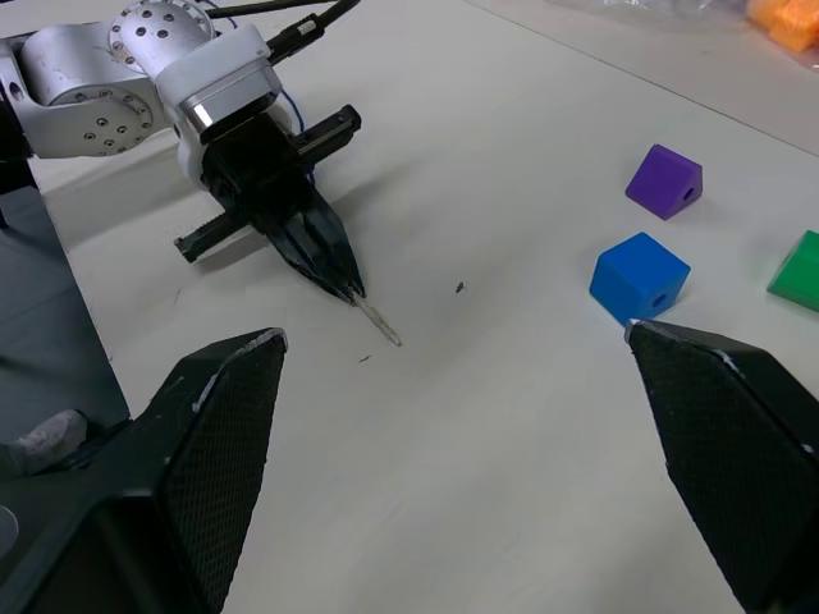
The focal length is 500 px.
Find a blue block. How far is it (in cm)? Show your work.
Pixel: (640, 278)
Endpoints: (607, 309), (666, 249)
Apparent span = sqrt((666 - 607)^2 + (309 - 249)^2) = 84 px
Actual span: about 3.8 cm
Depth = focal length * actual span / apparent span = 500 * 3.8 / 84 = 22.6 cm
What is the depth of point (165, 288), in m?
0.281
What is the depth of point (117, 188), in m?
0.345
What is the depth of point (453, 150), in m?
0.336
